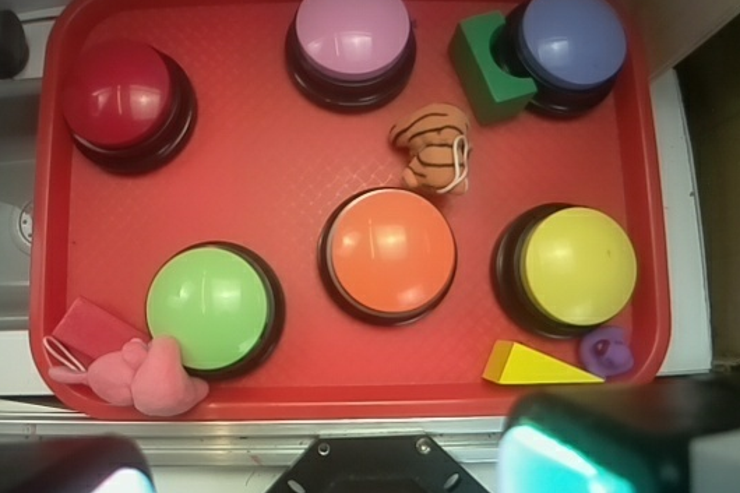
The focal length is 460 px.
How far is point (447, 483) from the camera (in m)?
0.266
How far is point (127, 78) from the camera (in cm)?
27.4
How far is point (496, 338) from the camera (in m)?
0.296
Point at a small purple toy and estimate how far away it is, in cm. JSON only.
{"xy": [606, 349], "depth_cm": 28.7}
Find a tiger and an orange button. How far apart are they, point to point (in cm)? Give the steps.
Tiger: at (430, 148), depth ~ 27.0 cm
Orange button: at (390, 252), depth ~ 26.4 cm
Offset in the image plane ~ 6.7 cm
Depth offset = 27.0 - 26.4 = 0.6 cm
Total distance = sqrt(offset in the image plane**2 + depth offset**2) = sqrt(6.7**2 + 0.6**2) = 6.7 cm
